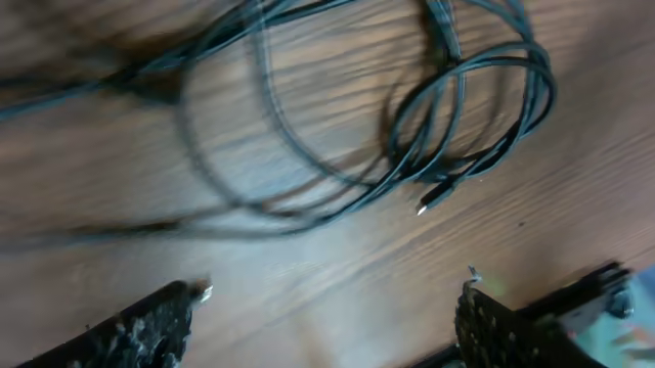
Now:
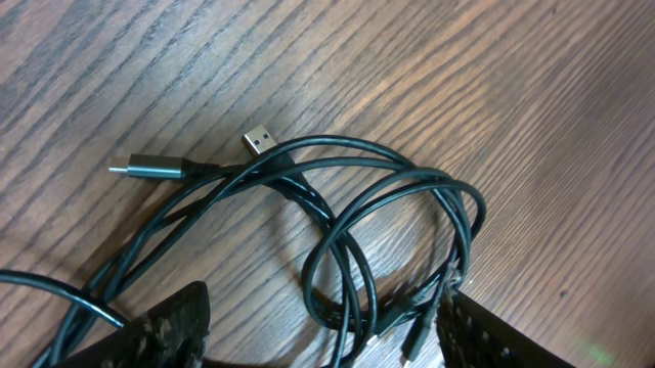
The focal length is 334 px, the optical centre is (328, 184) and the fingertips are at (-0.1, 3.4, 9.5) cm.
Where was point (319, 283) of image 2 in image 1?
[407, 119]
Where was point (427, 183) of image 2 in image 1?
[532, 63]
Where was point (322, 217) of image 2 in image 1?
[452, 54]
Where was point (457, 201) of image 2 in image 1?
[540, 90]
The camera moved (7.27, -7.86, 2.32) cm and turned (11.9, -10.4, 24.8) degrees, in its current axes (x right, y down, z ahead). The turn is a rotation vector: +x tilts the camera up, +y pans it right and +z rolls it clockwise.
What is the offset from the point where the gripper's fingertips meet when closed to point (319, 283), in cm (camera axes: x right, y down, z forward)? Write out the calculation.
Match in image 1: (407, 119)
Lens distortion: small
Corrected for the turn = (407, 119) rotated by (-11.9, 10.4, -24.8) degrees = (448, 145)
Shift in y = 145 - 283 = -138 px
Pixels from centre = 145 - 184 = -39 px
Depth = (focal length * move down - pixels from centre * move ahead) / shift = (334 * (-7.86) - (-39) * 2.32) / (-138) = (-2625.24 - (-90.48)) / (-138) = -2534.76 / (-138) = 18.4 cm
Right of the camera = (x - centre x) * depth / focal length = (319 - 328) * 18.4 / 334 = -0.5 cm
Down from the camera = (y - centre y) * depth / focal length = (283 - 184) * 18.4 / 334 = 5.5 cm
Offset = (right, down, depth) - fingertips = (-0.5, 5.5, 18.4) - (-0.1, 3.4, 9.5) = (-0.4, 2.1, 8.9) cm
Is that point where the fingertips would close? no
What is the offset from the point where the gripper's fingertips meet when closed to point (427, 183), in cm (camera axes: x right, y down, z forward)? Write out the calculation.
Match in image 1: (532, 63)
Lens distortion: small
Corrected for the turn = (532, 63) rotated by (-11.9, 10.4, -24.8) degrees = (541, 37)
Shift in y = 37 - 183 = -146 px
Pixels from centre = 37 - 184 = -147 px
Depth = (focal length * move down - pixels from centre * move ahead) / shift = (334 * (-7.86) - (-147) * 2.32) / (-146) = (-2625.24 - (-341.04)) / (-146) = -2284.2 / (-146) = 15.6 cm
Right of the camera = (x - centre x) * depth / focal length = (427 - 328) * 15.6 / 334 = 4.6 cm
Down from the camera = (y - centre y) * depth / focal length = (183 - 184) * 15.6 / 334 = 0.0 cm
Offset = (right, down, depth) - fingertips = (4.6, 0.0, 15.6) - (-0.1, 3.4, 9.5) = (4.7, -3.4, 6.1) cm
Is that point where the fingertips would close? no
